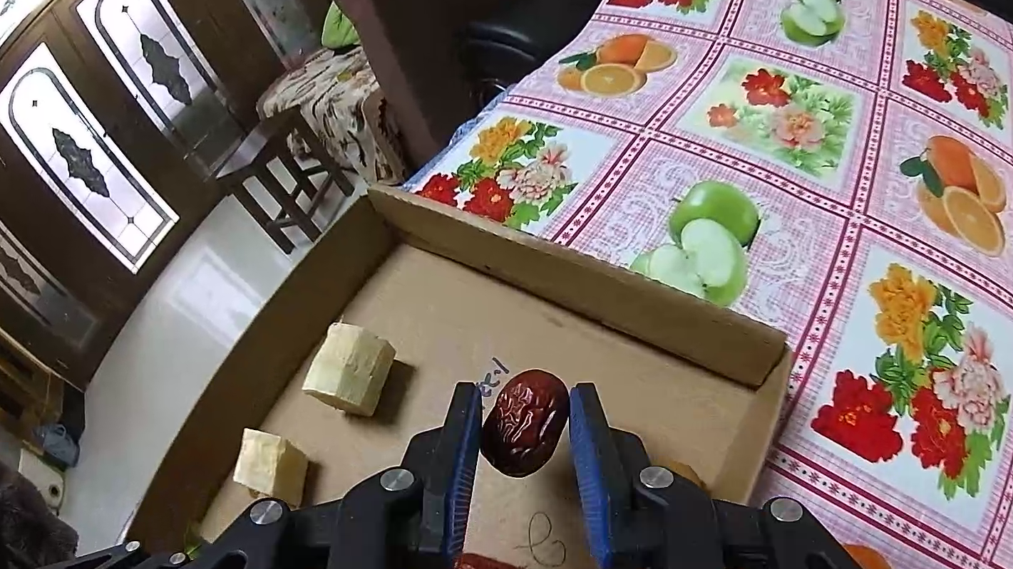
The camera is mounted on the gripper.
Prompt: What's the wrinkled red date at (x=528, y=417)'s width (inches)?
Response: 0.8 in

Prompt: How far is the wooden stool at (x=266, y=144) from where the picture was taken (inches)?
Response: 53.1 in

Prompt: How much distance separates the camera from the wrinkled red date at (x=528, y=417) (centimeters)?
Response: 11.6 cm

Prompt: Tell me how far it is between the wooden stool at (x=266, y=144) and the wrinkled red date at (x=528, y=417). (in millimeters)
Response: 1637 mm

